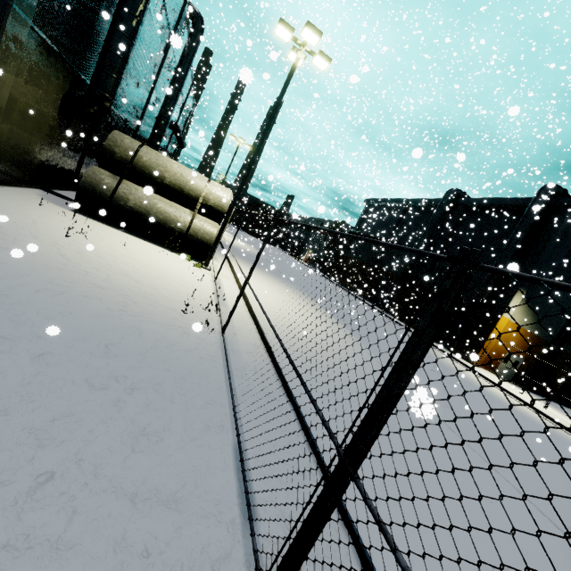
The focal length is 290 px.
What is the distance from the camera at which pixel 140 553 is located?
2.19 meters

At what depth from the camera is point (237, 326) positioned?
775 centimetres

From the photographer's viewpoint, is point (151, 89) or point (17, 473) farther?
point (151, 89)

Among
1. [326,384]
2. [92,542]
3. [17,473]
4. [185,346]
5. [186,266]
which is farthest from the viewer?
[186,266]

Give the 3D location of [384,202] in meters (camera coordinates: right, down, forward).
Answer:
(15.98, -13.38, 46.28)

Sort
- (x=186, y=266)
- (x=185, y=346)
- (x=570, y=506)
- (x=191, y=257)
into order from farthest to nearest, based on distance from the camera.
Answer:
(x=191, y=257), (x=186, y=266), (x=570, y=506), (x=185, y=346)

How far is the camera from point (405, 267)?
114 feet

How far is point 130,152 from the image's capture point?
1142 centimetres

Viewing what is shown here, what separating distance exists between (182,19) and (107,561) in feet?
98.6

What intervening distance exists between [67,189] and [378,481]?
18.5 meters

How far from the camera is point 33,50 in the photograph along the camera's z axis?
9234 mm

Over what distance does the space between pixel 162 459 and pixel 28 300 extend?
3561 millimetres

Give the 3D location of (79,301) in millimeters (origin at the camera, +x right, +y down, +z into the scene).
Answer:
(-3779, 287, 5246)

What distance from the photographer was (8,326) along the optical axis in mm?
3801

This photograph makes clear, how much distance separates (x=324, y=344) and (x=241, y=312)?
2932mm

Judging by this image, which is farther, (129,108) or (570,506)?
(129,108)

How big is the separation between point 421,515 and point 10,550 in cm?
434

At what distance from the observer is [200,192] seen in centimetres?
1331

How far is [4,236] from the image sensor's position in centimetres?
631

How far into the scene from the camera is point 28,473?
92.3 inches

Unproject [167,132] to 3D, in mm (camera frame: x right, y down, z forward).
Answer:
(-14000, -18121, 33812)

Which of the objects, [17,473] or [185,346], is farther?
[185,346]

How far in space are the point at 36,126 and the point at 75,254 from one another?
25.0 feet
